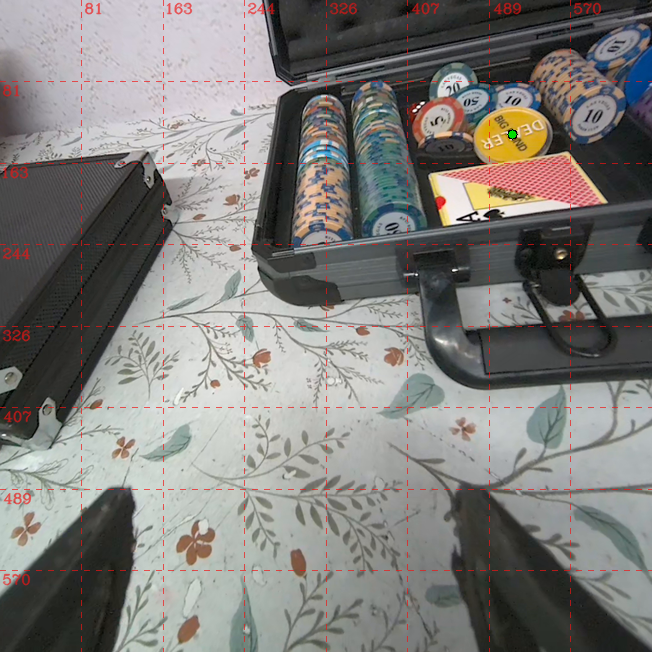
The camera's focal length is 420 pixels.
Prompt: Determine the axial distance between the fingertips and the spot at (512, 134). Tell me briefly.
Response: Something like 24.8 centimetres.

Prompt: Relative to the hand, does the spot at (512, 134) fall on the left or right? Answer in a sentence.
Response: I'd say right.

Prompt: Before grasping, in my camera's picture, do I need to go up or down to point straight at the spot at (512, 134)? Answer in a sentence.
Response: It has to go up to point at the spot at (512, 134).

